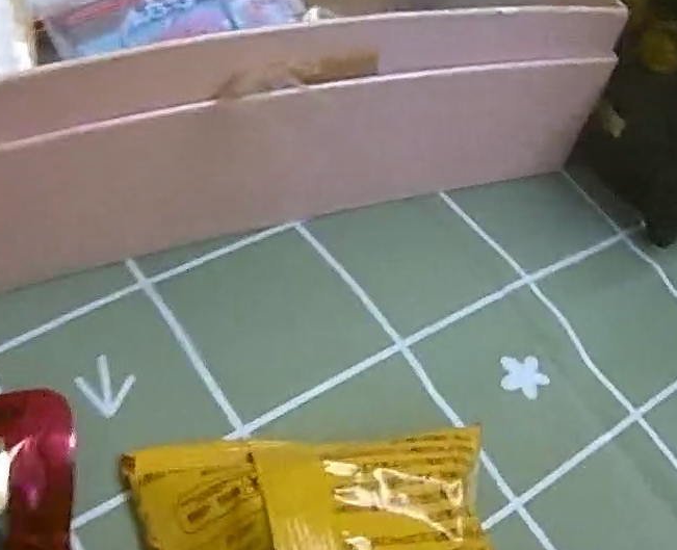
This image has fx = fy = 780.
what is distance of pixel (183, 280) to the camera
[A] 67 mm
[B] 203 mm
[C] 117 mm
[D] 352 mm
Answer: [B]
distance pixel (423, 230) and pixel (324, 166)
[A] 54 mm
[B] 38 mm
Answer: [B]
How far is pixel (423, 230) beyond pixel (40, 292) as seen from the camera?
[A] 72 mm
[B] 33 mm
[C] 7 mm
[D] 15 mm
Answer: [B]
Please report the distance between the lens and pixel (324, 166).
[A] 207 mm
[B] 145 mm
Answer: [A]
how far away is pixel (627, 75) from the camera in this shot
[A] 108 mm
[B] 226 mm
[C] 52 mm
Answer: [B]
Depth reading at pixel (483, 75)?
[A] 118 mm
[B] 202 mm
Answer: [B]
